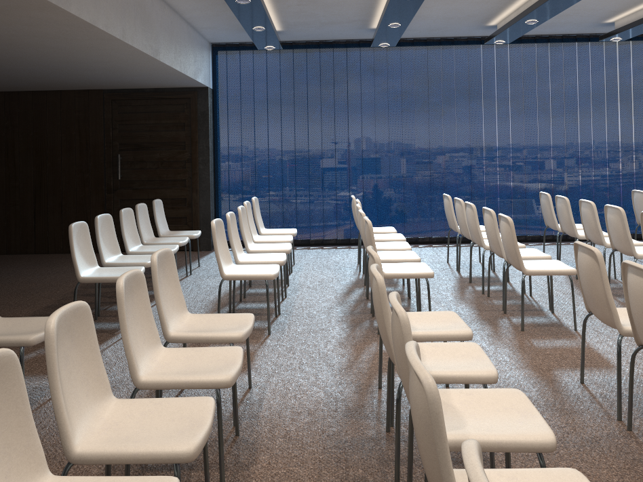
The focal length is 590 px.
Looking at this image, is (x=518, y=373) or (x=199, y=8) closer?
(x=518, y=373)

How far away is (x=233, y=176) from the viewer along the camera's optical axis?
29.7 feet

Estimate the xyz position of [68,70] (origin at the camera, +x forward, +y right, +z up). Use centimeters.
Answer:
(664, -293, 196)

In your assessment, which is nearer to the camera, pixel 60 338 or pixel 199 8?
pixel 60 338

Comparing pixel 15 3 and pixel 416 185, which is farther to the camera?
pixel 416 185

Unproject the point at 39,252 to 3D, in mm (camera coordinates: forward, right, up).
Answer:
(9021, -4239, -166)

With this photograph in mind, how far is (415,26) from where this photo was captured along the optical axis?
782 centimetres

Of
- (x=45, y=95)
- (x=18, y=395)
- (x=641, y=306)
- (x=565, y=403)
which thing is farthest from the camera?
(x=45, y=95)

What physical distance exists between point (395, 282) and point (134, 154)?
179 inches

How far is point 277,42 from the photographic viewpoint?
7594mm

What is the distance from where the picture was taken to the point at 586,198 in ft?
29.7

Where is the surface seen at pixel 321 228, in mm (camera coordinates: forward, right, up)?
(9178, -6, 203)

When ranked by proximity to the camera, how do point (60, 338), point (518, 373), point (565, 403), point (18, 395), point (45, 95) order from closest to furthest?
point (18, 395), point (60, 338), point (565, 403), point (518, 373), point (45, 95)

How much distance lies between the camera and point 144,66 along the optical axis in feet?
21.2

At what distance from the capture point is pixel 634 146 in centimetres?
890

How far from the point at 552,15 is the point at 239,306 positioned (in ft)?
15.1

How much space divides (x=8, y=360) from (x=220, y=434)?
112cm

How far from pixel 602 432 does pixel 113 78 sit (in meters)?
6.70

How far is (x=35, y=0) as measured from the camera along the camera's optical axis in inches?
141

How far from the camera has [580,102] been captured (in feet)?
28.9

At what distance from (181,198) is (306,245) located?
6.70ft

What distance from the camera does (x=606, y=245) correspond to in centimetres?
606

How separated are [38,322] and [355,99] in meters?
6.22
